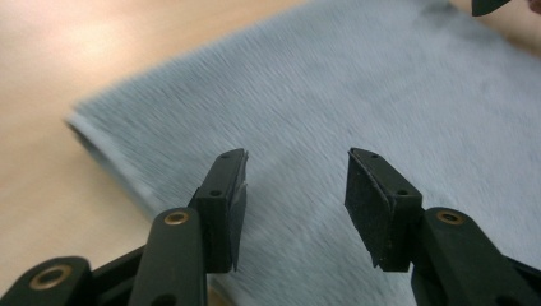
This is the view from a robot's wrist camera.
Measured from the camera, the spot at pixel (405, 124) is 18.7 cm away.
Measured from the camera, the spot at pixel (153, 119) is 12.5 cm away.
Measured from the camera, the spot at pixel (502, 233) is 16.2 cm away.
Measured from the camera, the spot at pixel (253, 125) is 15.3 cm away.
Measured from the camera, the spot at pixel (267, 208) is 12.5 cm away.
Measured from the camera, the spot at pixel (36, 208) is 11.6 cm away.
